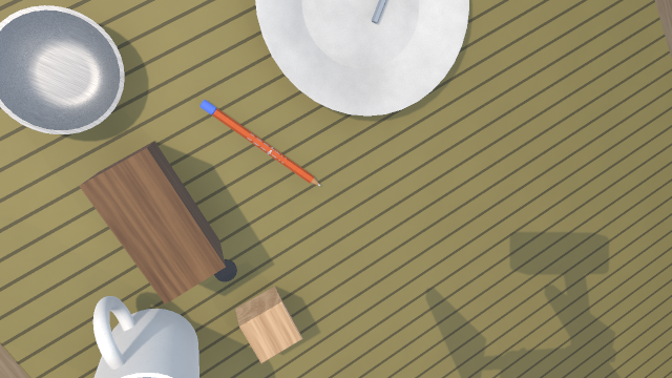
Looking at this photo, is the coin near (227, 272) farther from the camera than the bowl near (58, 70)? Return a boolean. true
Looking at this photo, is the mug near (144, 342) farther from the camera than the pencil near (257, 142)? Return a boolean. false
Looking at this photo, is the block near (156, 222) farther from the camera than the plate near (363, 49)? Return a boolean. false
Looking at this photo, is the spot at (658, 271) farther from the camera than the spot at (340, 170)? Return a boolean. true
